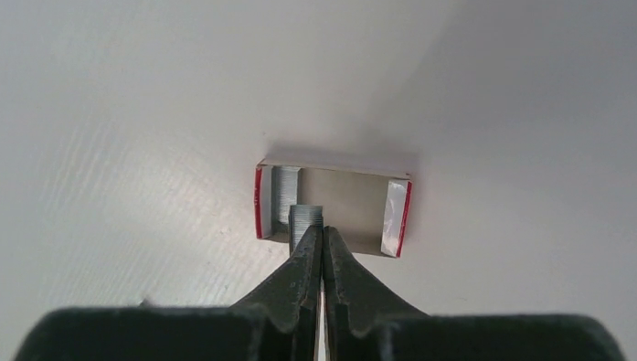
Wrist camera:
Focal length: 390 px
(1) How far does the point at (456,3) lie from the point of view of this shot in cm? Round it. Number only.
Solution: 15
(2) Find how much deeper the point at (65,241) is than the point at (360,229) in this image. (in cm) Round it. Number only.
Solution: 4
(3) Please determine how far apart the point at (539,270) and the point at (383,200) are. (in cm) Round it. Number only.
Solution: 8
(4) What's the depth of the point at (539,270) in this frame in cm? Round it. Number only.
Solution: 17
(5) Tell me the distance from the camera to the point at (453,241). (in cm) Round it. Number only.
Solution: 18
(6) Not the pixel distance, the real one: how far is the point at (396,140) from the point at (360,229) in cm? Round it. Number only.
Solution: 4
